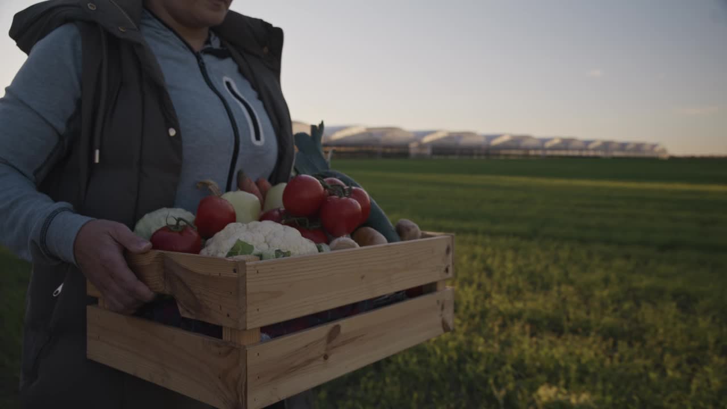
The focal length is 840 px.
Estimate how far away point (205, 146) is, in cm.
133.7
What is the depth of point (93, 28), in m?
1.24
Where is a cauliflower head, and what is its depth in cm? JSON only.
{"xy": [259, 240], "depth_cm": 118.0}
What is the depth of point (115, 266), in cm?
111.7
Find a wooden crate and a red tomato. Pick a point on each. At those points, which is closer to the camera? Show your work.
Wooden crate: at (267, 305), depth ≈ 105.8 cm
Red tomato: at (177, 238), depth ≈ 117.3 cm
Depths: 105.8 < 117.3
Closer: wooden crate
